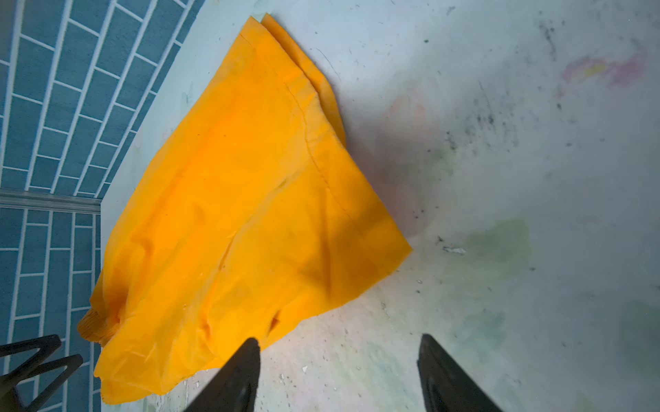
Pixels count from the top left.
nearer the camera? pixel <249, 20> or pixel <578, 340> Closer: pixel <578, 340>
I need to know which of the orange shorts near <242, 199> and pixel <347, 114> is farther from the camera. The orange shorts near <242, 199>, it's more distant.
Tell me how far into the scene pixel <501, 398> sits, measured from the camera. 4.6 inches or so.
